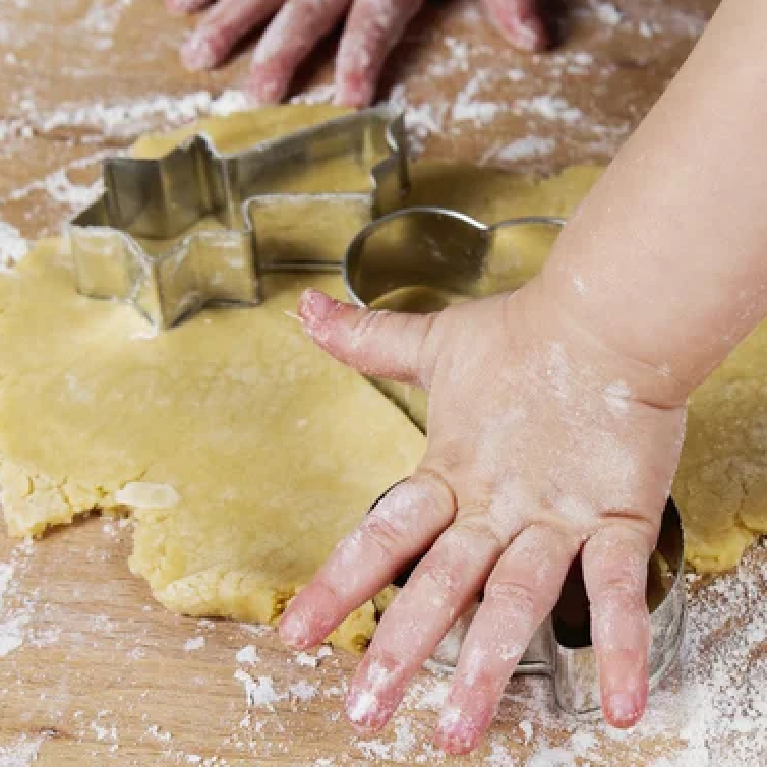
Question: How far is the spot at pixel 165,11 from the metal cookie cutter at 230,214?
a: 24.4 cm b: 11.2 cm c: 52.9 cm
Answer: b

Question: Let me know the depth of the spot at pixel 143,597.
a: 31.5 cm b: 62.2 cm c: 87.5 cm d: 44.3 cm
Answer: d

Question: Quick one: the spot at pixel 165,11 nearer the lens than the metal cookie cutter at 230,214?
a: No b: Yes
Answer: a

Question: Next, the distance between the spot at pixel 143,597 and the spot at pixel 169,654.
Answer: 1.7 cm

Question: Camera-to-spot at pixel 621,656 range?
a: 39.2 cm b: 80.8 cm
Answer: a

